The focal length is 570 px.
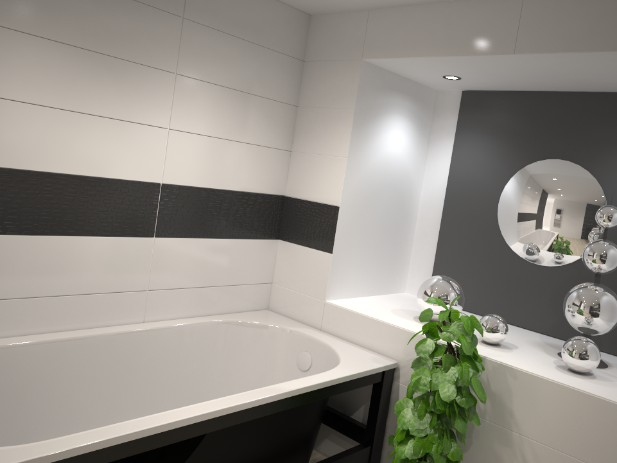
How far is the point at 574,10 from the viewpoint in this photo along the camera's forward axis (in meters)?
2.41

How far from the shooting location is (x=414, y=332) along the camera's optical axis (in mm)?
2920

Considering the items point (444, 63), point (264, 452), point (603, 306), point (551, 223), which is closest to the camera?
point (264, 452)

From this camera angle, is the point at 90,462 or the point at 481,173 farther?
the point at 481,173

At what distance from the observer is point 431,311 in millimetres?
2584

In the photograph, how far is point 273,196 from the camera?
3.50m

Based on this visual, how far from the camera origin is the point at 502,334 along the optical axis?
111 inches

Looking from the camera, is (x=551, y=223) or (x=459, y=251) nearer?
(x=551, y=223)

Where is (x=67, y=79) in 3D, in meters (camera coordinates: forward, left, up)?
(2.47, 1.05, 0.66)

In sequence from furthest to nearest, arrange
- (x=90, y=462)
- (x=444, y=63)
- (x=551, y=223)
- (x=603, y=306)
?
(x=551, y=223)
(x=444, y=63)
(x=603, y=306)
(x=90, y=462)

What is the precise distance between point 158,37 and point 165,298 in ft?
4.40

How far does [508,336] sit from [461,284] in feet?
1.87

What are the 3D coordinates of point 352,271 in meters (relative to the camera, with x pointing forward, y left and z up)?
(3.47, -0.27, -0.25)

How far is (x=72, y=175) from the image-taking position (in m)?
2.57

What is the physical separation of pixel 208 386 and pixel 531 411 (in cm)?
168

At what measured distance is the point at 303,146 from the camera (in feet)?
11.4

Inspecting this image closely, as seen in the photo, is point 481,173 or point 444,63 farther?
point 481,173

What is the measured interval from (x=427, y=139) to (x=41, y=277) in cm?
250

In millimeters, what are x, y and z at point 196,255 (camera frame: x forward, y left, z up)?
(3150, 620, -130)

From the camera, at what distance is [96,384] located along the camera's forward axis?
2.72 meters

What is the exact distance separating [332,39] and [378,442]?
89.0 inches

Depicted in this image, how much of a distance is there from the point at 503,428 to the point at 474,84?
196 cm

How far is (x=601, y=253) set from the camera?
8.93 feet
